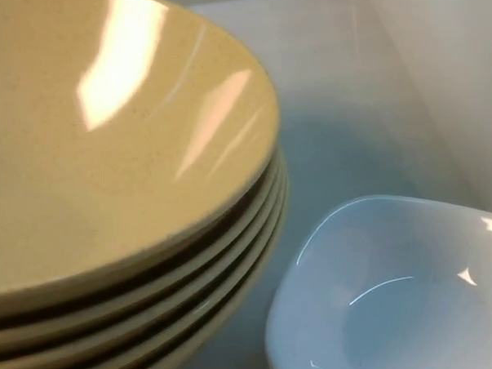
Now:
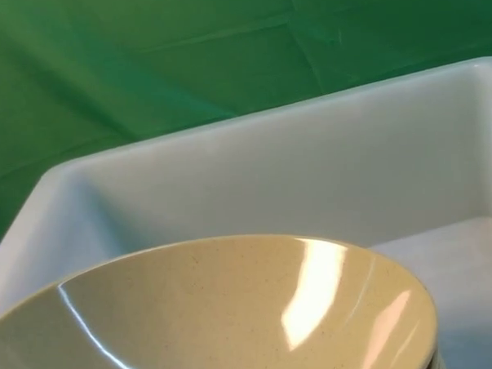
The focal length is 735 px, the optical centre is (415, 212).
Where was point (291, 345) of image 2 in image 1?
[91, 122]
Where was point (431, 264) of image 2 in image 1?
[276, 36]
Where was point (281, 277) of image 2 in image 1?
[78, 34]
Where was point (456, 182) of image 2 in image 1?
out of view
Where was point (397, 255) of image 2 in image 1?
[236, 20]
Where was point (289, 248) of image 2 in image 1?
out of view
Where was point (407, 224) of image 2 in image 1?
out of view
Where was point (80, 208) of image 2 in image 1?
out of view
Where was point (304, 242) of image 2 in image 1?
out of view
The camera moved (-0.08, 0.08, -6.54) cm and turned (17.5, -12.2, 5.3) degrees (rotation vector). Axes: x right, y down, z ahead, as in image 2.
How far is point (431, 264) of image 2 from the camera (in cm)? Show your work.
Same point in image 1: (276, 36)
Lens distortion: small
Without the rotation = (276, 36) rotated by (-17.5, 12.2, -5.3) degrees = (432, 271)
Disparity in y = 271 - 264 = 7 px, too small to triangulate
Depth ≈ 64.9 cm
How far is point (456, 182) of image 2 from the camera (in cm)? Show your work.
Same point in image 1: out of view, so can't triangulate
Depth ≈ 69.0 cm
